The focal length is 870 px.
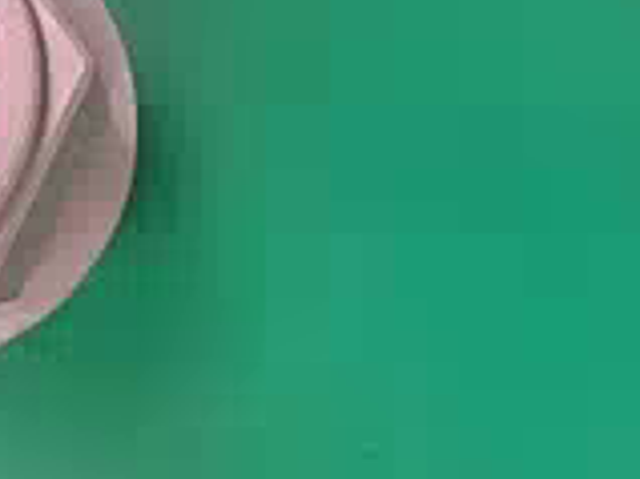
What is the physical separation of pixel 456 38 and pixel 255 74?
0.201ft

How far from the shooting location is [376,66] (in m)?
0.263

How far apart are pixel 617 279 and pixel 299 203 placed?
101 millimetres

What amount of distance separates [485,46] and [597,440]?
0.410 feet

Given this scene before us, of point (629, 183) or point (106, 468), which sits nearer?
point (106, 468)

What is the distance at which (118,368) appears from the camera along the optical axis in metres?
0.247

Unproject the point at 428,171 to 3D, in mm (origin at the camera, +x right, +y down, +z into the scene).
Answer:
(32, -20, 264)

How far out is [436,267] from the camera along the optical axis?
26.4 cm

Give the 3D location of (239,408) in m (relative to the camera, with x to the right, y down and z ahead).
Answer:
(-0.024, 0.049, 0.252)

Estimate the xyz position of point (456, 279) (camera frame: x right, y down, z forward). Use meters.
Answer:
(0.041, 0.012, 0.264)

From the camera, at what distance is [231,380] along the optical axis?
0.252m

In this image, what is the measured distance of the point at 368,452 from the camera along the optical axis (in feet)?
0.840

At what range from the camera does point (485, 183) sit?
26.7cm

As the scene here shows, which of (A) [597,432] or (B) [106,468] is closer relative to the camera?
(B) [106,468]

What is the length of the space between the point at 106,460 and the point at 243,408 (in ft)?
0.138

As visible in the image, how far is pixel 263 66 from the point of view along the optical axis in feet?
0.846

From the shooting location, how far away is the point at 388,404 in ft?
0.847

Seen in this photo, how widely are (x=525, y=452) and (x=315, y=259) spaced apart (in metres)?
0.087

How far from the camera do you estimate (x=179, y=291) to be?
0.822ft

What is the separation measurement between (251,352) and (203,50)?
8.9 centimetres
